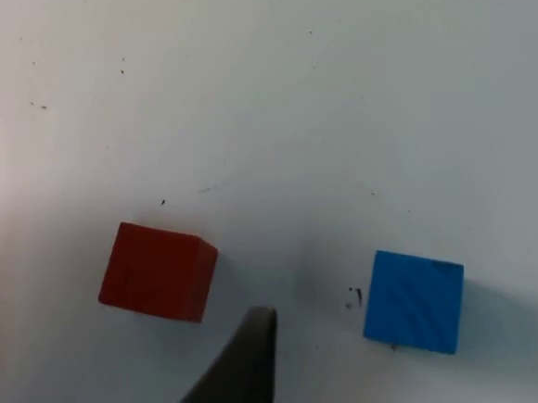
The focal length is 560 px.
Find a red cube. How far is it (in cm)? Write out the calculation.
Pixel: (159, 272)
Edge pixels: (109, 259), (210, 285)
Apparent size = sqrt((210 - 109)^2 + (285 - 259)^2) = 104 px
Actual size ≈ 6.6 cm
Depth = focal length * actual size / apparent size = 560 * 6.6 / 104 = 35.5 cm
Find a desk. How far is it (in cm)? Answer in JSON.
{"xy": [297, 80], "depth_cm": 41.1}
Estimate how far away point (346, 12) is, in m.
0.423
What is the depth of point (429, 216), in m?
0.373
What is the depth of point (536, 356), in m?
0.343
